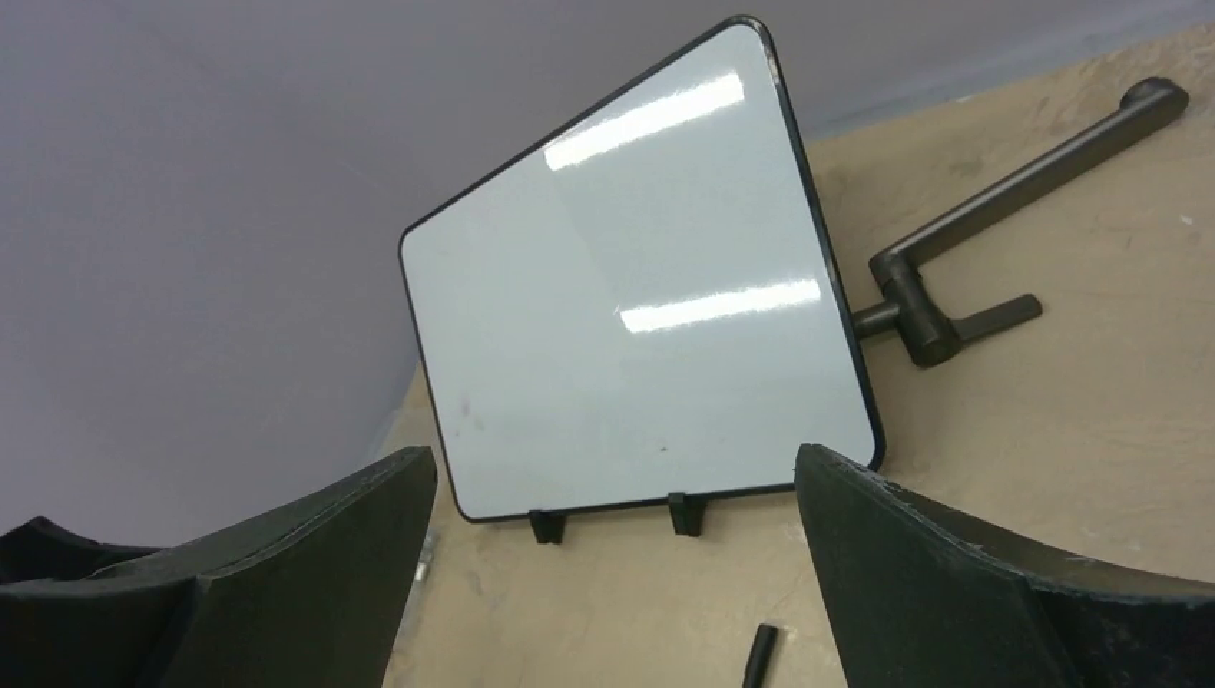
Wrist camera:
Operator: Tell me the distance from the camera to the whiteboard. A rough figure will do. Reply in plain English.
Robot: About 457 mm from the camera.
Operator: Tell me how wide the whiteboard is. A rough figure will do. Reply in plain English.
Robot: About 285 mm.
